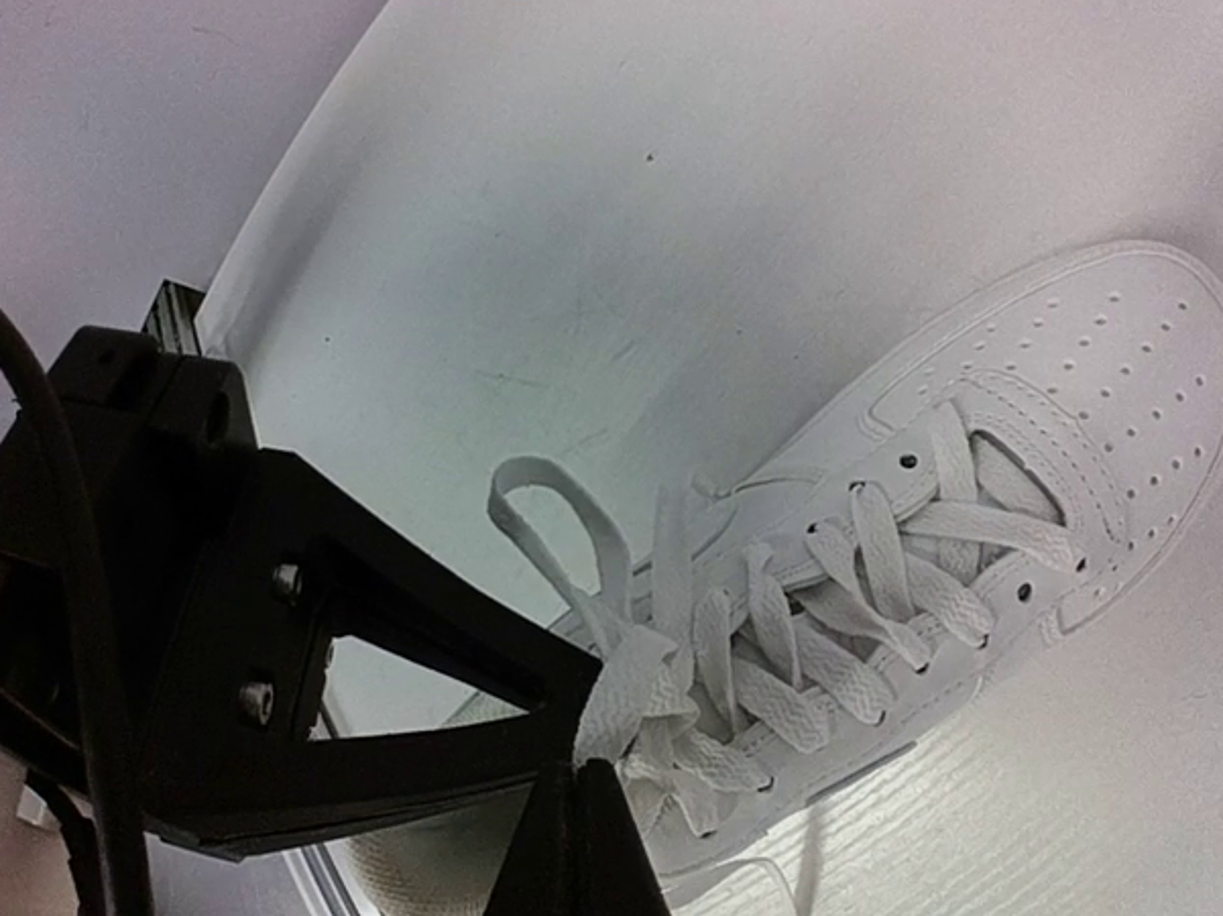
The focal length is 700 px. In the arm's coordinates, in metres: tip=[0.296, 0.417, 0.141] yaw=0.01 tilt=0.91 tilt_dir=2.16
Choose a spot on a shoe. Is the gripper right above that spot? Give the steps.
Shoe: pixel (975, 499)
Spot straight below the gripper: (692, 745)
Gap right in the picture ≈ 0.051 m
Gap up in the picture ≈ 0.044 m
Picture right, in the arm's axes = (cos(yaw), sin(yaw)) = (cos(0.01), sin(0.01)) = (1.000, 0.010)
Picture up, in the arm's axes = (-sin(yaw), cos(yaw)) = (-0.010, 1.000)
Move = gap right × picture right + gap up × picture up = 0.051 × (1.000, 0.010) + 0.044 × (-0.010, 1.000) = (0.051, 0.045) m
Goal = tip + move = (0.296, 0.417) + (0.051, 0.045) = (0.347, 0.462) m
Length of the move = √(0.051² + 0.045²) = 0.068 m
Lined up (within 0.02 m)? 0.068 ≥ 0.02, so no
